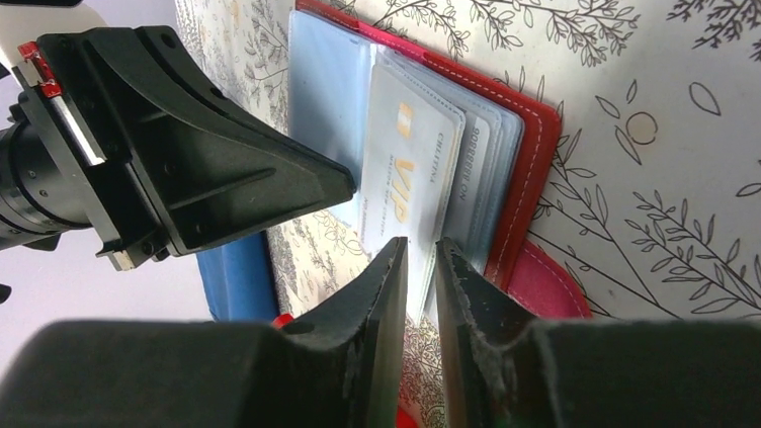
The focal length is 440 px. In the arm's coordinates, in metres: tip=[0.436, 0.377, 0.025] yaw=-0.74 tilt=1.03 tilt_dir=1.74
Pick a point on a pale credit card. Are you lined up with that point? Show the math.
Pale credit card: pixel (414, 135)
Where the gripper would land, going straight down: (461, 230)
Gap right in the image ≈ -0.012 m
Gap up in the image ≈ 0.035 m
Image right, in the arm's axes = (cos(yaw), sin(yaw)) = (cos(-0.74), sin(-0.74)) = (0.738, -0.674)
Image up, in the arm's axes = (-sin(yaw), cos(yaw)) = (0.674, 0.738)
Move = gap right · image right + gap up · image up = -0.012 · (0.738, -0.674) + 0.035 · (0.674, 0.738) = (0.015, 0.034) m
New position = tip + move = (0.436, 0.377) + (0.015, 0.034) = (0.451, 0.411) m
Distance to move = √(0.015² + 0.034²) = 0.037 m
Lined up (within 0.02 m)? 0.037 ≥ 0.02, so no
